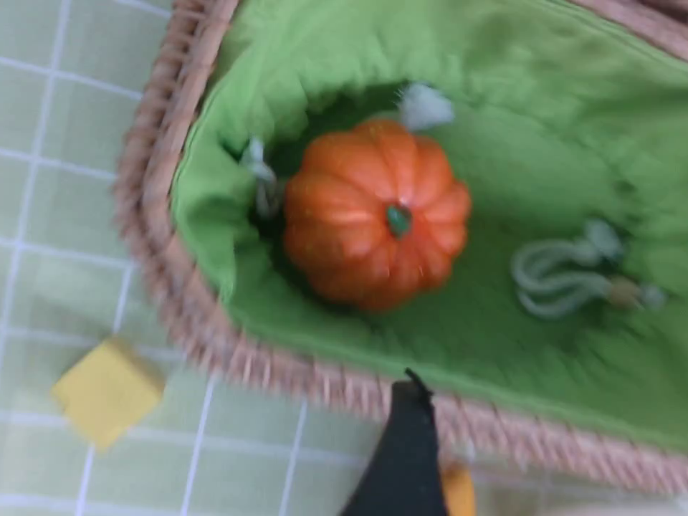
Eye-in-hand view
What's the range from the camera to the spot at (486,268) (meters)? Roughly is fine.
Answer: 0.33 meters
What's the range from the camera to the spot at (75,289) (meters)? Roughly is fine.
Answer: 0.30 meters
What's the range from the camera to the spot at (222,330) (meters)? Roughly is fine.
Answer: 0.19 meters
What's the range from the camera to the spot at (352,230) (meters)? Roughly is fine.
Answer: 0.26 meters
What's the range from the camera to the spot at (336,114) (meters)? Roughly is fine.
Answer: 0.30 meters
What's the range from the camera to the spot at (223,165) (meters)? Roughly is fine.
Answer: 0.24 meters
